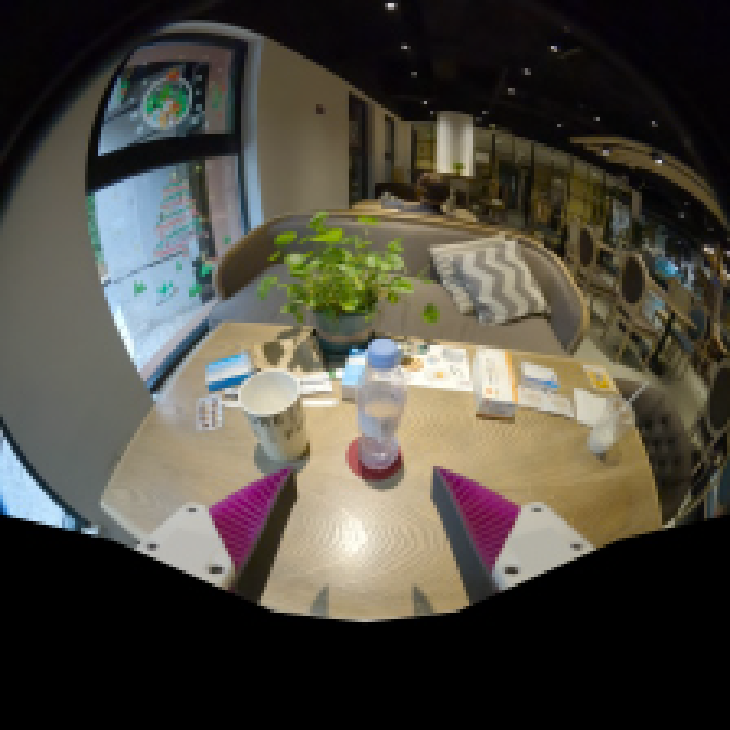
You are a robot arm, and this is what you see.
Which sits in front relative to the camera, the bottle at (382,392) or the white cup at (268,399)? The bottle is closer.
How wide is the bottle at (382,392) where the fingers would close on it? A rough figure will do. Somewhere near 5 cm.
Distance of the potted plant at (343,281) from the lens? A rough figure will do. 53 cm, roughly.
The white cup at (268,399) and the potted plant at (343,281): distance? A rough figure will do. roughly 26 cm
